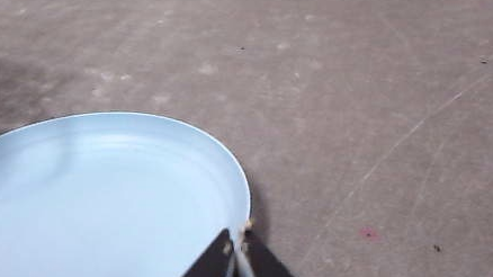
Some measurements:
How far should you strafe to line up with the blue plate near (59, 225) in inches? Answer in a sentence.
The left/right displacement of the blue plate near (59, 225) relative to the tool tip is 4.2 in to the left.

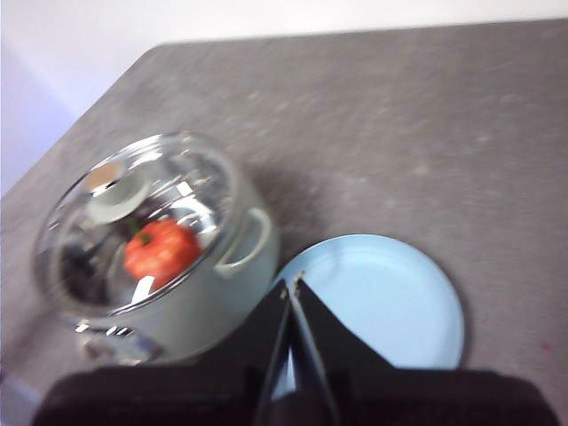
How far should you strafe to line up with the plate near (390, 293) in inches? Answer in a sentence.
The left/right displacement of the plate near (390, 293) relative to the tool tip is 4.2 in to the right.

